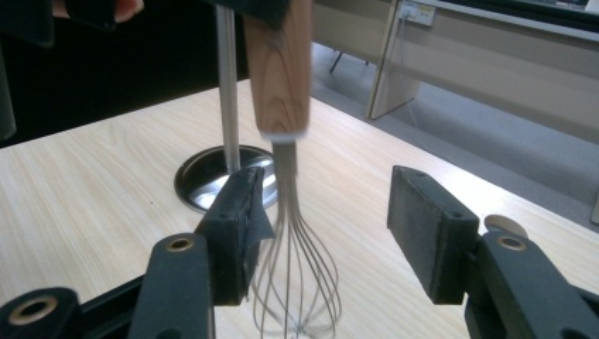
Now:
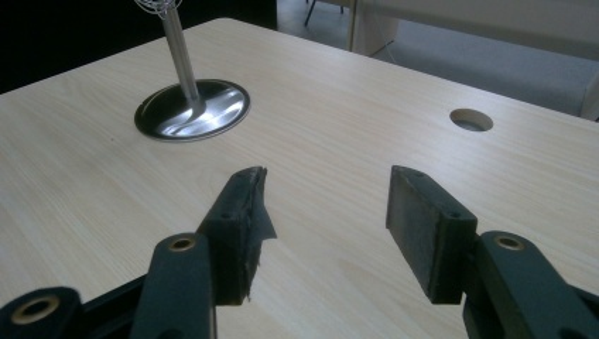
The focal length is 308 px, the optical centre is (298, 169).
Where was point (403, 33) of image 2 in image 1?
[424, 92]
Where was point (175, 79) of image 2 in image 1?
[217, 140]
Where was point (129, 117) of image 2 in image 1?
[169, 180]
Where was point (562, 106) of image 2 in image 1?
[578, 188]
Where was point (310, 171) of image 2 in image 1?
[344, 271]
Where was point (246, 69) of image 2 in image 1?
hidden
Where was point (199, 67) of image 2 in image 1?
[240, 129]
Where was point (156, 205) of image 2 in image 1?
hidden
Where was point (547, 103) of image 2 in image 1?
[563, 182]
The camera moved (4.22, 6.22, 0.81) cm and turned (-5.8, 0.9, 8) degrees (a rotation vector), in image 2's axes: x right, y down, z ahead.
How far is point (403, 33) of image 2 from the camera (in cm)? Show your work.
In image 1: (424, 92)
Lens distortion: small
Without the rotation = (424, 92) rotated by (5.8, -0.9, -8) degrees = (408, 41)
Parallax in y = 41 − 33 = 8 px, too small to triangulate
Depth by eye ≈ 232.5 cm
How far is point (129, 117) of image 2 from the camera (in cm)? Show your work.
In image 1: (169, 180)
Lens distortion: small
Without the rotation = (169, 180) rotated by (5.8, -0.9, -8) degrees = (164, 167)
Parallax in y = 167 − 117 = 50 px
Pixels from centre = 167 − 169 = -2 px
Depth = (focal length × move down − pixels from centre × move ahead) ÷ parallax = (308 × 6.22 − (-2) × 0.81) ÷ 50 = (1915.76 − (-1.62)) ÷ 50 = 1917.38 ÷ 50 = 38.3 cm
